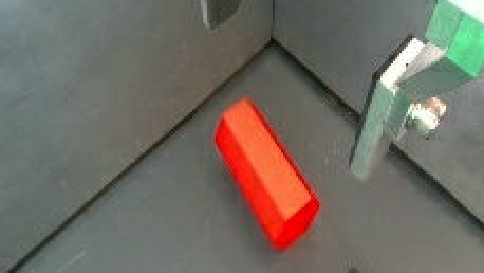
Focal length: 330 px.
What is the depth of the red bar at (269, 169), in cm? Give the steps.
True span ≈ 4.7 cm
Edge pixels: (241, 188), (289, 157)
Apparent span = √((289 − 241)² + (188 − 157)²) = 57 px
Distance from the camera = focal length × true span ÷ apparent span = 330 × 4.7 ÷ 57 = 27.2 cm
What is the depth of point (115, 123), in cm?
31.9
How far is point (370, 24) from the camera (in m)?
0.345
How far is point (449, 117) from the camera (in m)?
0.308
